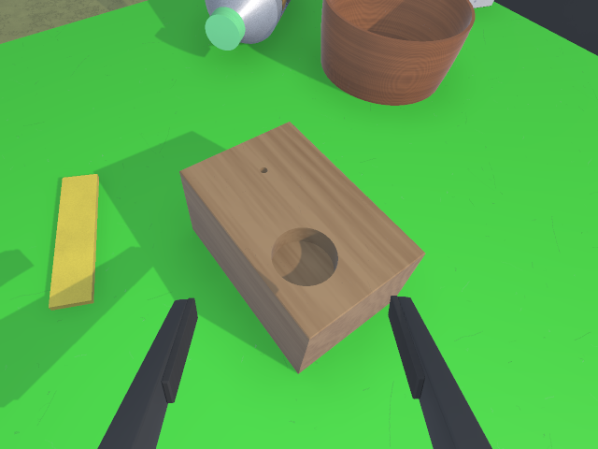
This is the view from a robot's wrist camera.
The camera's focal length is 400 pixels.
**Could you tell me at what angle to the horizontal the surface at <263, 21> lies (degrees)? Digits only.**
88

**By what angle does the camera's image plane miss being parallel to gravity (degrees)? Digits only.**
55

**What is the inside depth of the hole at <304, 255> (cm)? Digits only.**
1.3

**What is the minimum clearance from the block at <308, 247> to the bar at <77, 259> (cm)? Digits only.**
5.8

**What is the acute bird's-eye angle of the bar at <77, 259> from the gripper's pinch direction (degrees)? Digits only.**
77

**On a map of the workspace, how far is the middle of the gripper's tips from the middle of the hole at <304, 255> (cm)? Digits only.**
4.1

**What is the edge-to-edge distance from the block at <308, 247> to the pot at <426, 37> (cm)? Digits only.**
11.1

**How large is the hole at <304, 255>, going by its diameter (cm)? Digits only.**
3.2

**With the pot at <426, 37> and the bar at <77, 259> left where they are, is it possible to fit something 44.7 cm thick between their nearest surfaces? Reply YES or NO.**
NO

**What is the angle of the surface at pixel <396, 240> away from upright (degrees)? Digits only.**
90

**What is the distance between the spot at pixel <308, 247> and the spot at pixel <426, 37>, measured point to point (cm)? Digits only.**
29.2

